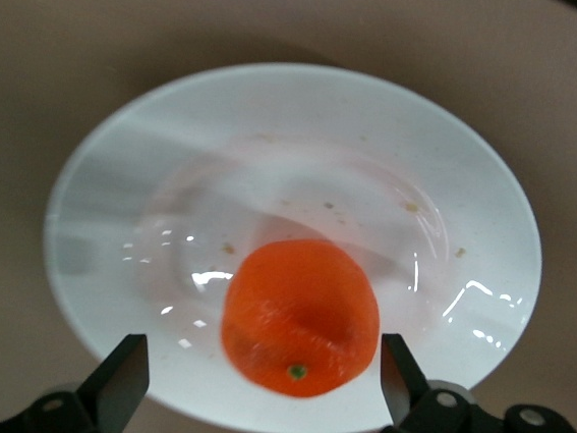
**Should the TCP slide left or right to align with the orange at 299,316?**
Right

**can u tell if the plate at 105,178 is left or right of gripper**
Left

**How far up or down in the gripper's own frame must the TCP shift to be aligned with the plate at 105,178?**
2.6 inches up

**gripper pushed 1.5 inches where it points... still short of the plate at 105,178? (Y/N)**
N

